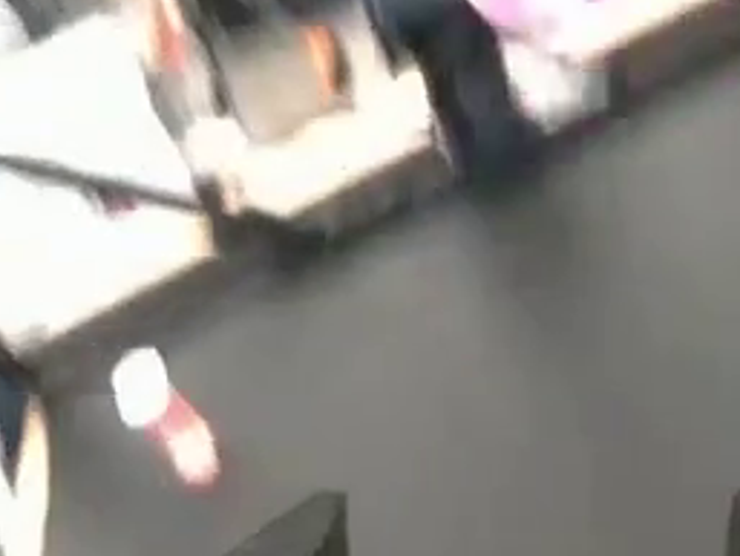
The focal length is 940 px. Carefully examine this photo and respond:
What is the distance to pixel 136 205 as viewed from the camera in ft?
1.897

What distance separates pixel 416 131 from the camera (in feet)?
2.175

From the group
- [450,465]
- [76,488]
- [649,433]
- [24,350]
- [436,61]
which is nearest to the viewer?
[649,433]

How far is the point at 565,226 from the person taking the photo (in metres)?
0.537

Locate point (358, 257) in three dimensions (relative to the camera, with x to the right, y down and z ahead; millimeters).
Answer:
(-6, -12, 602)

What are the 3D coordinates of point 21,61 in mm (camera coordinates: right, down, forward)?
(-885, -546, 2518)

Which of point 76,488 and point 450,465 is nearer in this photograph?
point 450,465

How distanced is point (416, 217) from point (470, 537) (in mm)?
271

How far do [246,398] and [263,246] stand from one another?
124 mm

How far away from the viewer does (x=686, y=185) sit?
51.7 cm

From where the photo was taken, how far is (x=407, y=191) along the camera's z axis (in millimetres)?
612

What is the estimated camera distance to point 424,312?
0.526 metres

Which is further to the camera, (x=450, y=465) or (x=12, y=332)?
(x=12, y=332)

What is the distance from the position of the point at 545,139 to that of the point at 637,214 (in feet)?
0.403

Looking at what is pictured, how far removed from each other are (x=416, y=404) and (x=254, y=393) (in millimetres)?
111

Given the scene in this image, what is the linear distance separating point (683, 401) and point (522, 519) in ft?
0.290

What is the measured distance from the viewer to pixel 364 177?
2.111 feet

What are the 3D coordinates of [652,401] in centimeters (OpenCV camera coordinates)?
(12.6, 5.5, 40.2)

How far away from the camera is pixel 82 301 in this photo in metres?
0.685

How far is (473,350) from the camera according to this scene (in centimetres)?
48.3

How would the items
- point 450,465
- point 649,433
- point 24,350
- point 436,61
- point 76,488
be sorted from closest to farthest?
point 649,433 → point 450,465 → point 76,488 → point 436,61 → point 24,350

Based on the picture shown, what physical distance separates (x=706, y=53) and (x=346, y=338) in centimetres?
30.1
